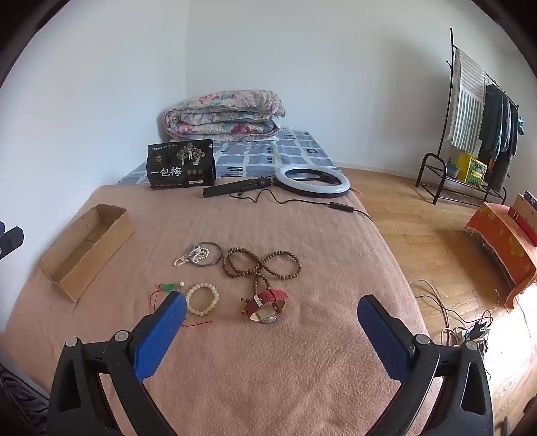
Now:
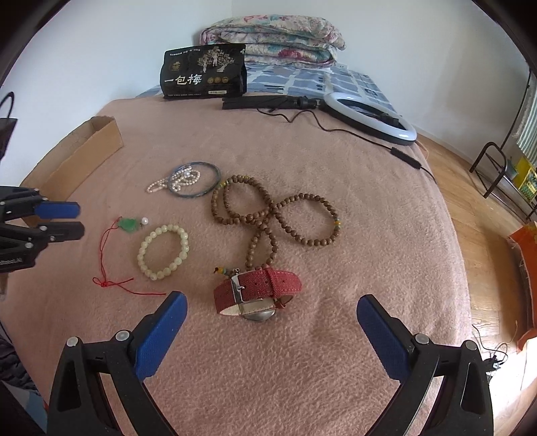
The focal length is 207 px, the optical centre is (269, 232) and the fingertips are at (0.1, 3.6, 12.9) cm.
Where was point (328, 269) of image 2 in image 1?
[300, 289]
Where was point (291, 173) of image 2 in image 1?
[265, 241]
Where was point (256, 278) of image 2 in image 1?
[266, 293]
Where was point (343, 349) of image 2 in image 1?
[320, 326]
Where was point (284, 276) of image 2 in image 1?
[278, 291]
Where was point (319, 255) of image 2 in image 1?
[292, 283]
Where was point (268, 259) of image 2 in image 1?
[266, 288]
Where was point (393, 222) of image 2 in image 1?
[335, 255]
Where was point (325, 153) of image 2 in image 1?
[283, 222]
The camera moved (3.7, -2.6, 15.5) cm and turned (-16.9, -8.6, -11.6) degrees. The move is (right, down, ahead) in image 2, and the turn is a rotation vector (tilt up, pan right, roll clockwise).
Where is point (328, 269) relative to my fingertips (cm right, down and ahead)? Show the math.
Match in image 1: (300, 289)
Lens distortion: small
Corrected for the turn = (300, 289) rotated by (16.9, 8.6, 11.6) degrees = (325, 236)
Shift in y = 236 - 269 = -33 px
Pixels from centre = 236 - 232 = 4 px
Depth = (focal length * move down - pixels from centre * move ahead) / shift = (207 * (-2.6) - 4 * 15.5) / (-33) = (-538.2 - 62) / (-33) = -600.2 / (-33) = 18.2 cm
Right of the camera ~ 5.4 cm
Down from the camera ~ 3.3 cm
From the fingertips = (right, down, depth) - fingertips = (5.4, 3.3, 18.2) - (0.1, 3.6, 12.9) = (5.3, -0.3, 5.3) cm
Would closing now pinch that exact spot? no
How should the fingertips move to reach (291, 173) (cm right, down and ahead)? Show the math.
Match in image 1: (265, 241)
Lens distortion: small
Corrected for the turn = (265, 241) rotated by (16.9, 8.6, 11.6) degrees = (301, 181)
Shift in x = 301 - 291 = 10 px
Pixels from centre = 301 - 269 = 32 px
Depth = (focal length * move right - pixels from centre * move ahead) / shift = (207 * 3.7 - 32 * 15.5) / 10 = (765.9 - 496) / 10 = 269.9 / 10 = 27.0 cm
Right of the camera ~ 2.9 cm
Down from the camera ~ -8.1 cm
From the fingertips = (right, down, depth) - fingertips = (2.9, -8.1, 27.0) - (0.1, 3.6, 12.9) = (2.8, -11.7, 14.1) cm
Would closing now pinch that exact spot? no
